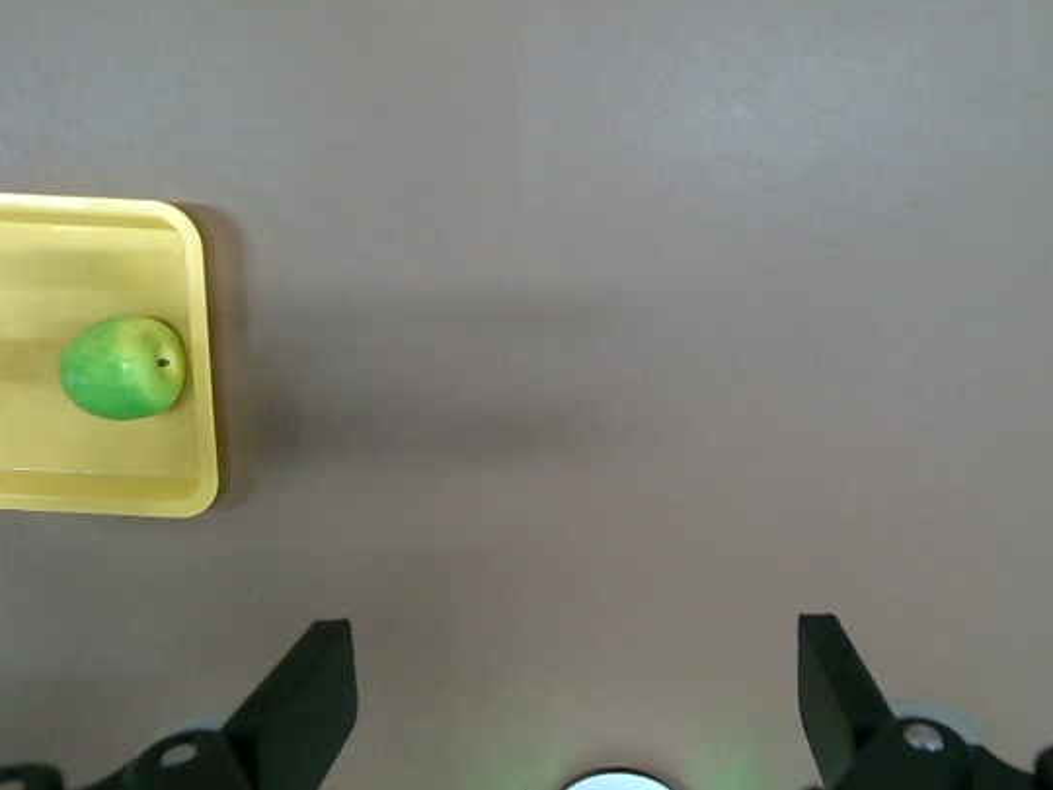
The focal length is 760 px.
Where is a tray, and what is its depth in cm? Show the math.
Location: (82, 260)
Edge pixels: (108, 199), (108, 513)
Apparent size = 513 - 199 = 314 px
Actual size ≈ 26.6 cm
Depth = focal length · actual size / apparent size = 760 · 26.6 / 314 = 64.4 cm
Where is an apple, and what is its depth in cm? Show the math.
Location: (125, 363)
Edge pixels: (123, 318), (123, 420)
Apparent size = 420 - 318 = 102 px
Actual size ≈ 7.9 cm
Depth = focal length · actual size / apparent size = 760 · 7.9 / 102 = 58.9 cm
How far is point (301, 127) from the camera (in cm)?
59.4
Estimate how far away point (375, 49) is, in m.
0.579
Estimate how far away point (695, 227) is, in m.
0.603
